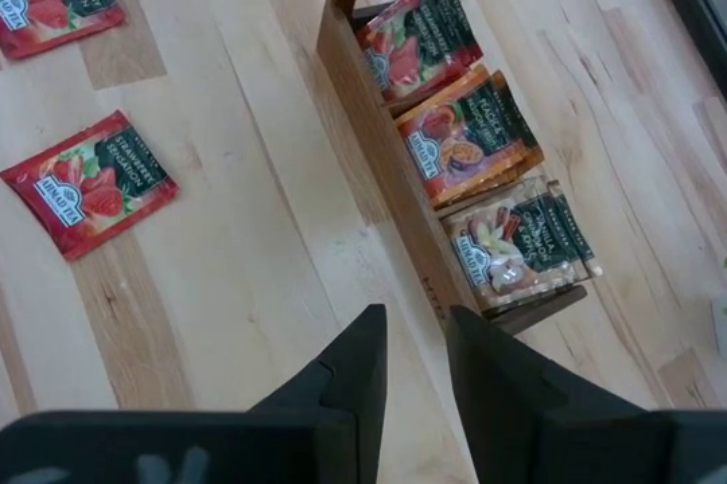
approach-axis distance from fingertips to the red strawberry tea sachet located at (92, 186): 6.3 inches
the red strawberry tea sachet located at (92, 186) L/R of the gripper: left
